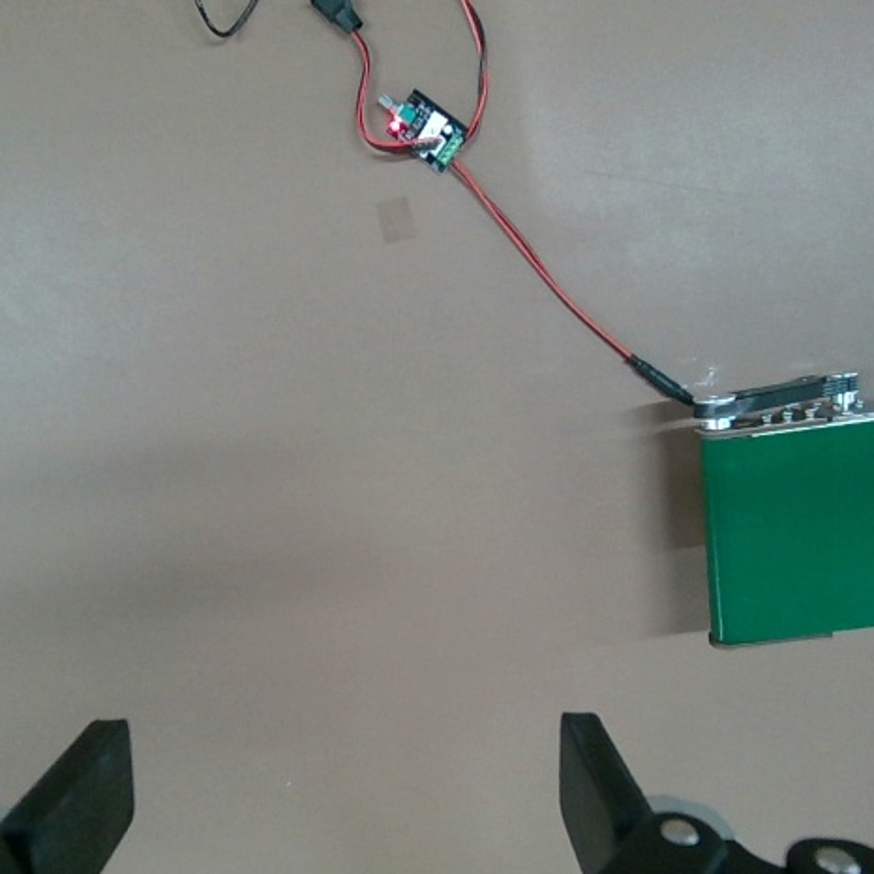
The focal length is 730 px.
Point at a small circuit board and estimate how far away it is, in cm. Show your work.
Pixel: (417, 120)
Edge pixels: (383, 97), (456, 152)
Apparent span = sqrt((456 - 383)^2 + (152 - 97)^2) = 91 px
Physical span ≈ 6.4 cm
Distance from the camera = focal length * physical span / apparent span = 730 * 6.4 / 91 = 51.3 cm
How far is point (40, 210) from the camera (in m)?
0.531
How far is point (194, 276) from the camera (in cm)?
53.7
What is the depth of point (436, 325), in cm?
54.0
